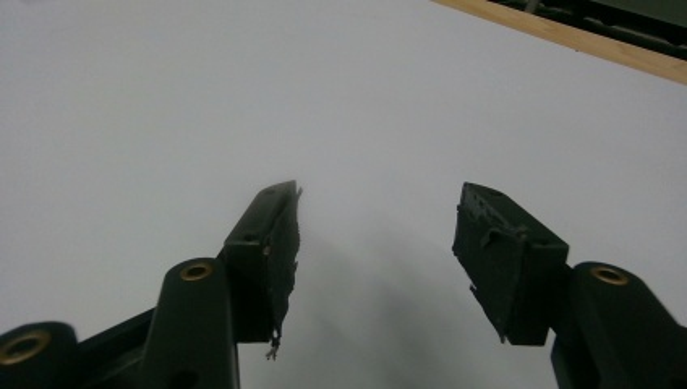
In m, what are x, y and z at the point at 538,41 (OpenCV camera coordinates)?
(0.176, -0.137, 0.314)

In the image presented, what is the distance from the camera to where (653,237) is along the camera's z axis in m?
0.185

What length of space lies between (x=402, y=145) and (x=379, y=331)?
0.381 feet

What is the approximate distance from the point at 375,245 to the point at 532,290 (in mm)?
105

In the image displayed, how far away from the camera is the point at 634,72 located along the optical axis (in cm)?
29.0

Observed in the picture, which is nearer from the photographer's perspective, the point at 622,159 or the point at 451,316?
the point at 451,316

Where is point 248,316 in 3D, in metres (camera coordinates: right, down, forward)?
(-0.020, 0.027, 0.076)

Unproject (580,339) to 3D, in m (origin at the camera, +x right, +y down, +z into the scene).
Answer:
(0.043, 0.026, 0.063)

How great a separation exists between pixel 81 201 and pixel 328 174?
0.130 meters

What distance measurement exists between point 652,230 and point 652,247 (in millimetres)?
12

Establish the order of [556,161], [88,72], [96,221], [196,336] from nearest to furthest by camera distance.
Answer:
1. [196,336]
2. [96,221]
3. [556,161]
4. [88,72]

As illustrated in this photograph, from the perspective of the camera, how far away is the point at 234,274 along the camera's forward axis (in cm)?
7.3

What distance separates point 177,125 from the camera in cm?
22.1

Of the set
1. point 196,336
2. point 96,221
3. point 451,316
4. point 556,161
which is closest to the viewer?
point 196,336

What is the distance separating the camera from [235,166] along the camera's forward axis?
20.2 cm

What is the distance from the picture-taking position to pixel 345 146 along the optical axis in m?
0.217

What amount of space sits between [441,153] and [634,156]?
12.7cm

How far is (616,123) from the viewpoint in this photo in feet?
0.805

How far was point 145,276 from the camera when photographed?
0.158 m

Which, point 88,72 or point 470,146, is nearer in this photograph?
point 470,146

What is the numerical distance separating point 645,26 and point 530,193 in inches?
81.87

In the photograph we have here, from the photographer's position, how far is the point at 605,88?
273 mm
